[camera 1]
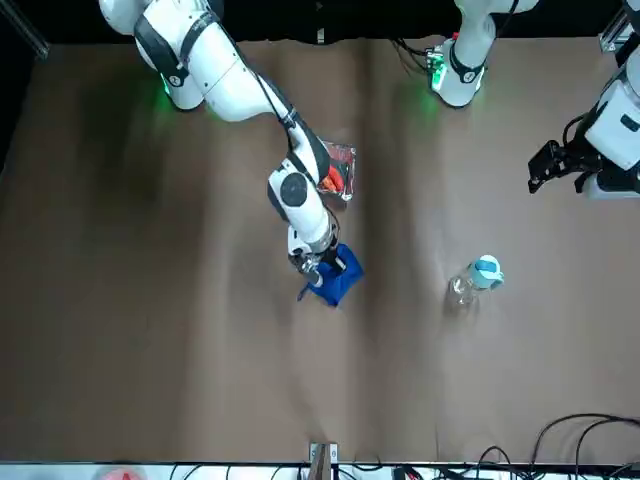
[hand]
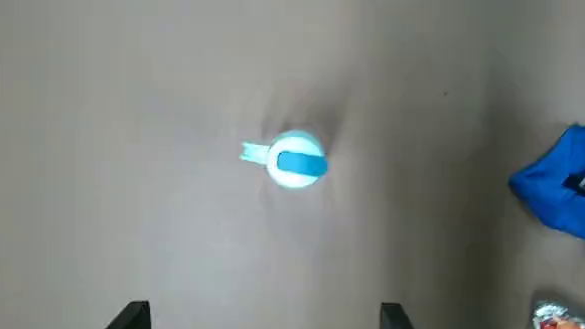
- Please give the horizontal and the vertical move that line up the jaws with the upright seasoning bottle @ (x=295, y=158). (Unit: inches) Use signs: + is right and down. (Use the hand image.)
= [0.4, -1.7]
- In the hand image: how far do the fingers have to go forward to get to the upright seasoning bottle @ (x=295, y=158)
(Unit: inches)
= 10.4
